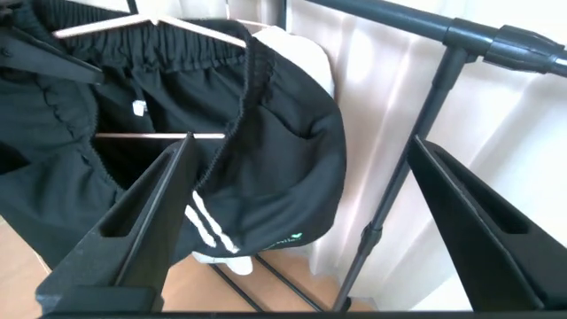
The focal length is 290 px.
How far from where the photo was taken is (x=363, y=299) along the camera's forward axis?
130.5cm

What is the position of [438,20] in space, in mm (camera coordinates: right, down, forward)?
(210, -184, 371)

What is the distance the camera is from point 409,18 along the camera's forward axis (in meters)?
0.391

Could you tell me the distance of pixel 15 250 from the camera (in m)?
1.328

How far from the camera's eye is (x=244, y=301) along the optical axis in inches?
48.05

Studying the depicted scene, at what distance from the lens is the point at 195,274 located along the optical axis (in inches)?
51.05

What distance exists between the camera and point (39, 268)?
4.164ft

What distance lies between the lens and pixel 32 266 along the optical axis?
1280 millimetres

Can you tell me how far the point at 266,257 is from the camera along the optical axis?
135.2 centimetres

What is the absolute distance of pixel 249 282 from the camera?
1.282 meters

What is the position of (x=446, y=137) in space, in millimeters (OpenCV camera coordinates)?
(362, -49, 615)
